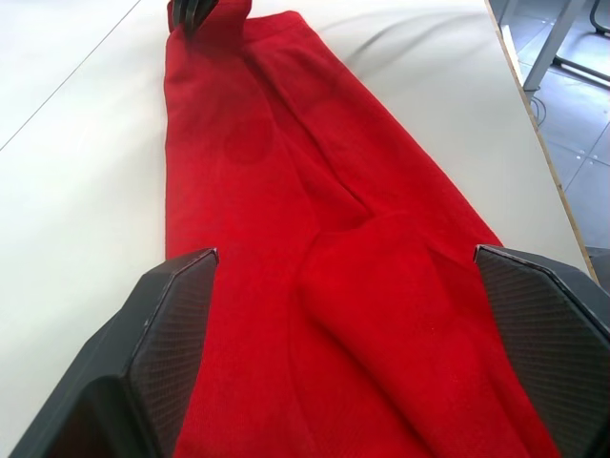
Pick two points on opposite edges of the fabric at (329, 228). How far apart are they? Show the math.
Physical size ≈ 19.0 cm
Edges: (166, 231), (487, 227)
Apparent size = √((487 - 166)² + (231 - 227)²) = 321 px
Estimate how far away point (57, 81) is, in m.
0.359
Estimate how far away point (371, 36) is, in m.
0.379
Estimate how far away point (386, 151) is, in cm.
25.8
